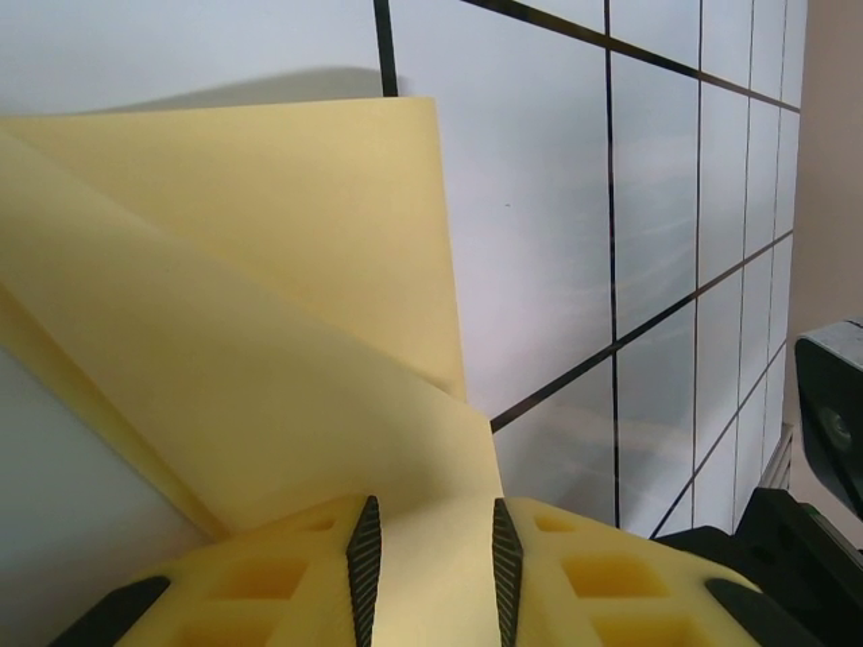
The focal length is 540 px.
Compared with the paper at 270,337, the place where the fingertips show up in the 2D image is lower.
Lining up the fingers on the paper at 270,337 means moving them 26 millimeters to the left and 35 millimeters up.
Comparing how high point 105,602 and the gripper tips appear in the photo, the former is lower.
